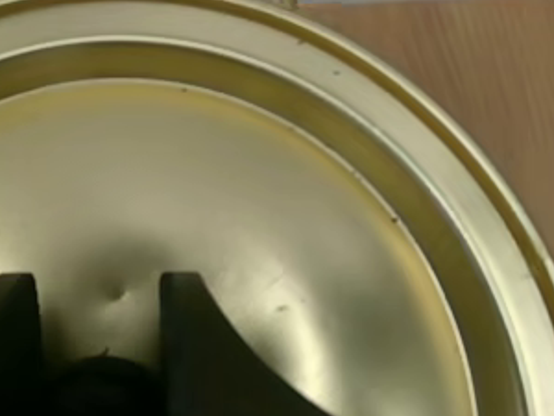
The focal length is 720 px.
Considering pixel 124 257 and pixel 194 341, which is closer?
pixel 194 341

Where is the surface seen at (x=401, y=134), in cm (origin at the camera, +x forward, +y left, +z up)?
(14.1, -2.3, 1.4)

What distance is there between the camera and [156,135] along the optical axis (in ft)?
0.485

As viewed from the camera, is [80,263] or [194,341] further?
[80,263]

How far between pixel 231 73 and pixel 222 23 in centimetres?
1.0

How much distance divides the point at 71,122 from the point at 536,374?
0.325 feet

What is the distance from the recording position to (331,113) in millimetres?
143

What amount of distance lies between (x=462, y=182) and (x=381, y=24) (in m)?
0.265

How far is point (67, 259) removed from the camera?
0.469ft

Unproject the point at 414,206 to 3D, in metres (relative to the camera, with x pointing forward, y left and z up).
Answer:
(0.144, -0.026, 0.001)

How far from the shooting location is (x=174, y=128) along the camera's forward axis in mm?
148

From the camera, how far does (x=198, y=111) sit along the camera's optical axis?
5.85 inches

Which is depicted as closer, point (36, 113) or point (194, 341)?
point (194, 341)

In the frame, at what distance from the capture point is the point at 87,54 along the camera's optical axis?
0.467 ft

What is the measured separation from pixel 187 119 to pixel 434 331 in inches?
2.49

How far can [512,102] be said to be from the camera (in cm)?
37.1

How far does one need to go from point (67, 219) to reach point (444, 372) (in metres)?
0.078

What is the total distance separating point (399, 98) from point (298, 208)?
29 millimetres

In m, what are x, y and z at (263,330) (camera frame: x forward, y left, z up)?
(0.143, 0.003, -0.023)

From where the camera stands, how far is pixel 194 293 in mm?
117

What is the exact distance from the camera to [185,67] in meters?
0.146
